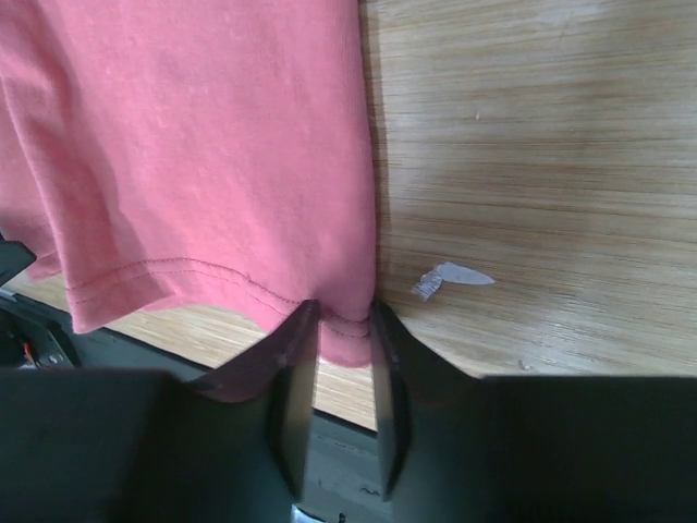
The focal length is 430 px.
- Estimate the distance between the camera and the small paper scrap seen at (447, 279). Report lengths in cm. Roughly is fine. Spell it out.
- Thirteen centimetres.
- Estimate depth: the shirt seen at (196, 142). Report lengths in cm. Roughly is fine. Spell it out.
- Fifteen centimetres.
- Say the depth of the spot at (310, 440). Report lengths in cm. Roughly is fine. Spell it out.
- Twenty-two centimetres.
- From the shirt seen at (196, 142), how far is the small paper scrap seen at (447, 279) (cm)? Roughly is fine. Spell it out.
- Ten centimetres.
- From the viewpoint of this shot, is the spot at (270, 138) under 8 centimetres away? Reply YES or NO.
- NO.
